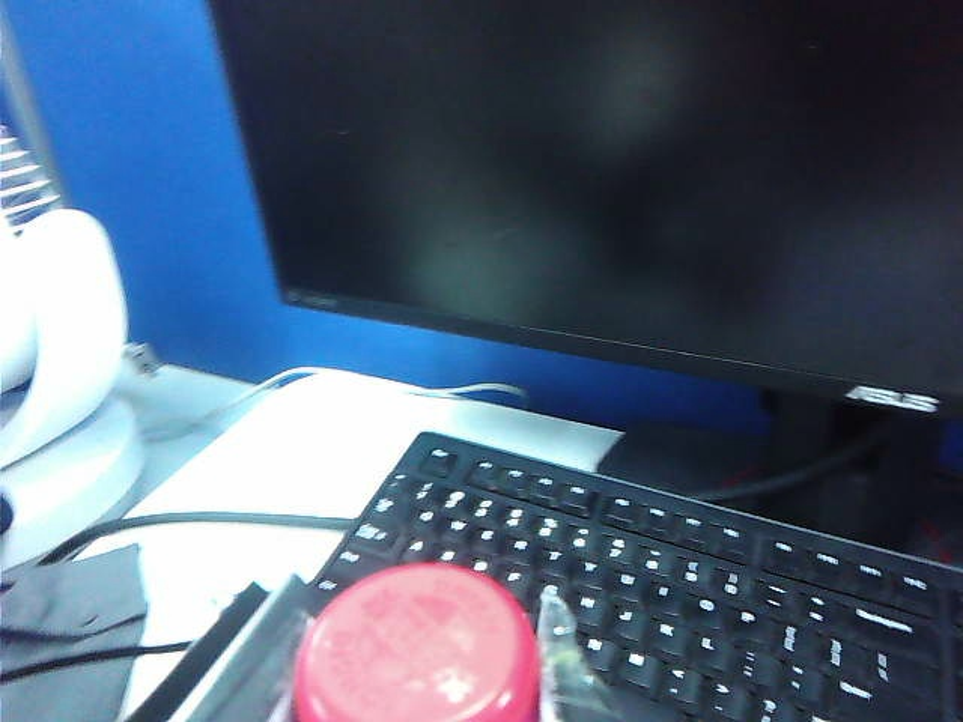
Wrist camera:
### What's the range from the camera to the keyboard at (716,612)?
32.2 cm

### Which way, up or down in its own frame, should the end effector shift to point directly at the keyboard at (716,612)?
down

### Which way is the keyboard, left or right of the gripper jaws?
right

